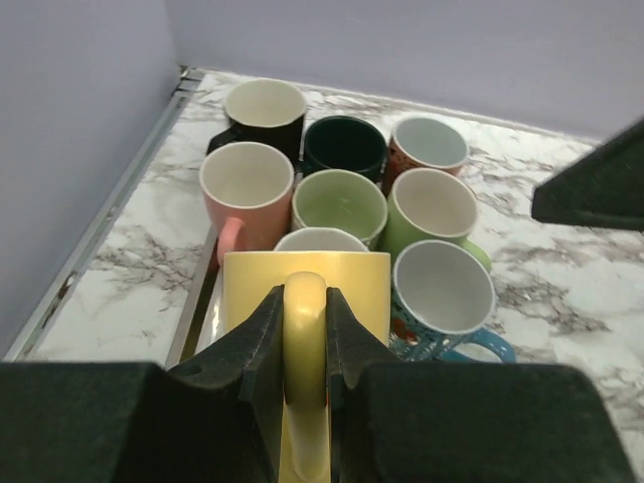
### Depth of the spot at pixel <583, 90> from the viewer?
The spot at pixel <583, 90> sits about 57 centimetres away.

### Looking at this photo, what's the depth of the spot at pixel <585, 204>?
Estimated at 13 centimetres.

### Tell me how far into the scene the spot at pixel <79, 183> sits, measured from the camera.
Looks like 44 centimetres.

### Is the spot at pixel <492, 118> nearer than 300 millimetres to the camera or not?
No.

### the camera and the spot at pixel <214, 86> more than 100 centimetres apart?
No.

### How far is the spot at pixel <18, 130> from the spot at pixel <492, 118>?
Somewhere around 61 centimetres.

